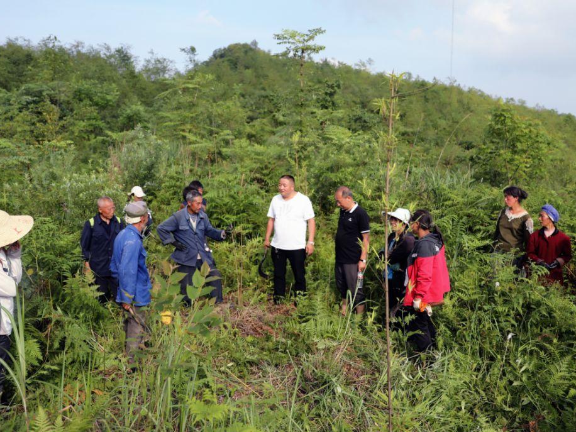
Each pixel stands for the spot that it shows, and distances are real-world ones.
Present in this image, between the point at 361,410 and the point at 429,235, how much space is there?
172 centimetres

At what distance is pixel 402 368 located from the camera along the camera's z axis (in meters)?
4.05

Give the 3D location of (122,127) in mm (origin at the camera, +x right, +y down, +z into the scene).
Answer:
(-6953, -3712, 18821)

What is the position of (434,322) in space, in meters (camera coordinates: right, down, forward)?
(1.57, 1.14, 4.73)

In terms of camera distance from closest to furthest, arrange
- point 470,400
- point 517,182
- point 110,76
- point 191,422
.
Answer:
1. point 191,422
2. point 470,400
3. point 517,182
4. point 110,76

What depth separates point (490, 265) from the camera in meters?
4.89

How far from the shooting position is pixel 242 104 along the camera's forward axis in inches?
779

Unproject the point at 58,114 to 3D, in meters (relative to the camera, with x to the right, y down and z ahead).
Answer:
(-8.20, -3.64, 15.96)

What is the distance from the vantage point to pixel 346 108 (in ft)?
58.3

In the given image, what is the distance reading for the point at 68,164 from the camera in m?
8.32

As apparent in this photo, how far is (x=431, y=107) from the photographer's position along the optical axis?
21.3 m

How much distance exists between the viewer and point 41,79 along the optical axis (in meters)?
20.0

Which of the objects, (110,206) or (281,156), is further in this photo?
(281,156)

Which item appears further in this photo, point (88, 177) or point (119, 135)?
point (119, 135)

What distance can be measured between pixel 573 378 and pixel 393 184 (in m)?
4.02

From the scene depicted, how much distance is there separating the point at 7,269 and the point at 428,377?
3.70m

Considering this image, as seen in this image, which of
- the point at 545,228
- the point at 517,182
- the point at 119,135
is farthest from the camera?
the point at 119,135

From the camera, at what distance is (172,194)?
8188 mm

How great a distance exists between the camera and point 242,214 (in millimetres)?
7132

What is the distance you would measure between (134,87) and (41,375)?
23.5 metres

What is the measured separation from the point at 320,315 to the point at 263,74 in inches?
988

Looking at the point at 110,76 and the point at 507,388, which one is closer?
the point at 507,388

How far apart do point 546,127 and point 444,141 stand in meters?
7.34
